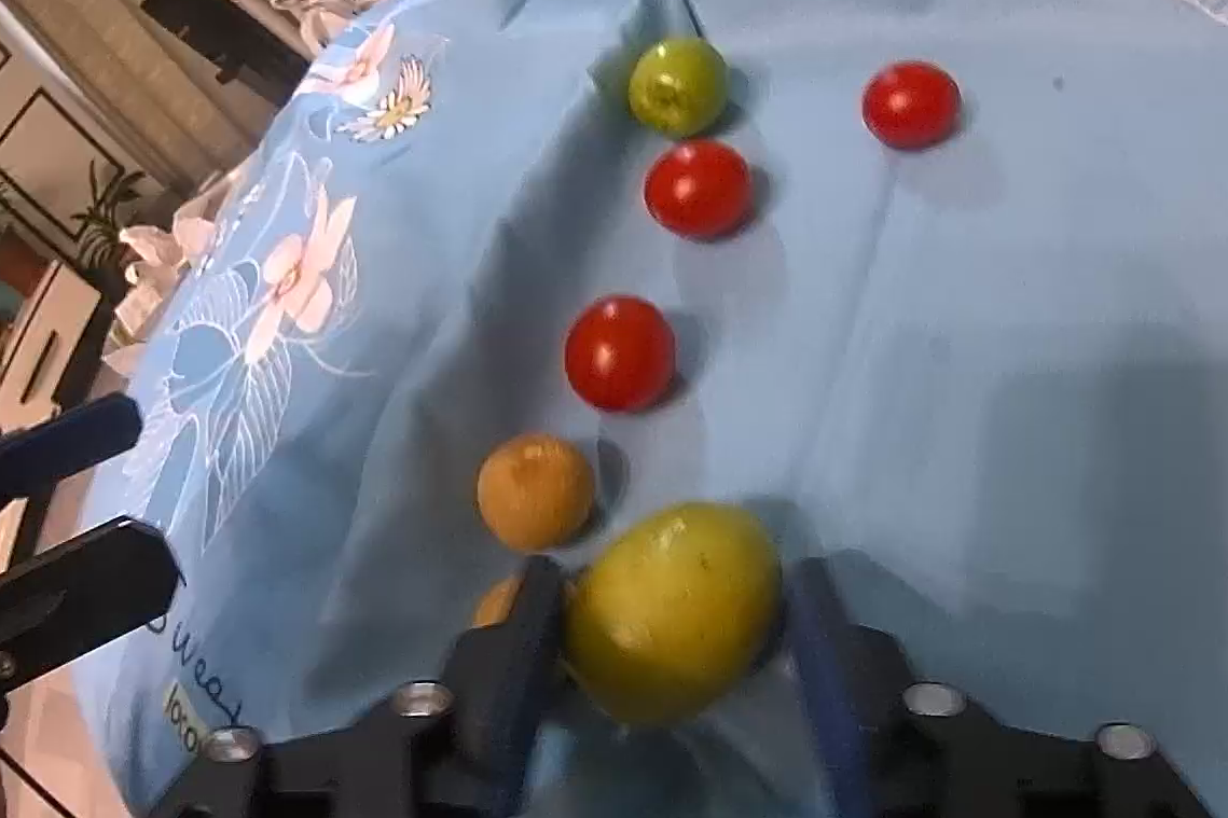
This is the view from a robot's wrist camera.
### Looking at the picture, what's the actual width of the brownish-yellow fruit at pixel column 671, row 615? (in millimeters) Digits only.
42

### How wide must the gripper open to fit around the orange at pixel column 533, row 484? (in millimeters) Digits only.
27

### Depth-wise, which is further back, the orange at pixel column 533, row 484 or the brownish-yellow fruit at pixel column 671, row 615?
orange

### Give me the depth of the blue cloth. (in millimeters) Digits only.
136

